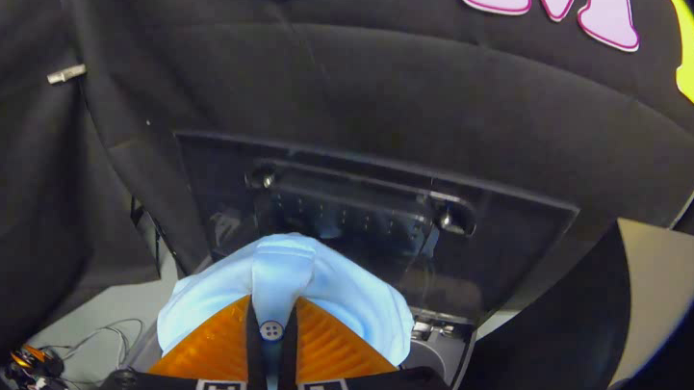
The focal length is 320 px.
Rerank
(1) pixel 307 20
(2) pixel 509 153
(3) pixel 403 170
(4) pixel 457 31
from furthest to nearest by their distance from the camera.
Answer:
1. (2) pixel 509 153
2. (1) pixel 307 20
3. (4) pixel 457 31
4. (3) pixel 403 170

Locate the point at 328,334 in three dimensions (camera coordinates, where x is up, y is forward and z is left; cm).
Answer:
(-6.0, 10.8, 0.4)

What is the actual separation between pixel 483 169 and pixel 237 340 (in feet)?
1.86

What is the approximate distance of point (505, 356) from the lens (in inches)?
10.90

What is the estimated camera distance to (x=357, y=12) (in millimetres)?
427

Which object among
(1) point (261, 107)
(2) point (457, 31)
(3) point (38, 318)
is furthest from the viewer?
(3) point (38, 318)

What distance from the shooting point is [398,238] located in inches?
10.46

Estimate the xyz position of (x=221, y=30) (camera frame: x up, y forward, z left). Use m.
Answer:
(0.364, 0.492, 0.226)

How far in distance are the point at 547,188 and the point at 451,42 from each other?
368 mm

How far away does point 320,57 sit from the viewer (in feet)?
1.63

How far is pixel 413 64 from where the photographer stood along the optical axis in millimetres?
469

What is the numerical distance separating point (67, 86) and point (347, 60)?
737 millimetres

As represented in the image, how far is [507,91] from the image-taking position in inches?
17.87

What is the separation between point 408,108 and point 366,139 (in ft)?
0.36

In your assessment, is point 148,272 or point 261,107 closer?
point 261,107

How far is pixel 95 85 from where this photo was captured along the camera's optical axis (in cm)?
59.4

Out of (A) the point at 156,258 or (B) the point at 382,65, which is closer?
(B) the point at 382,65

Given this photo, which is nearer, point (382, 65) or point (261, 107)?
point (382, 65)

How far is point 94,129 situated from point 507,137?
3.404ft

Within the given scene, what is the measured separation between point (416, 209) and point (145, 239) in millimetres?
1209

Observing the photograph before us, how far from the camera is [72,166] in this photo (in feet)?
2.18

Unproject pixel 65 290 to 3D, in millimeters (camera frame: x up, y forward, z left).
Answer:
(-470, 799, 1035)

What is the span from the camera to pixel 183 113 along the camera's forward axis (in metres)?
0.66
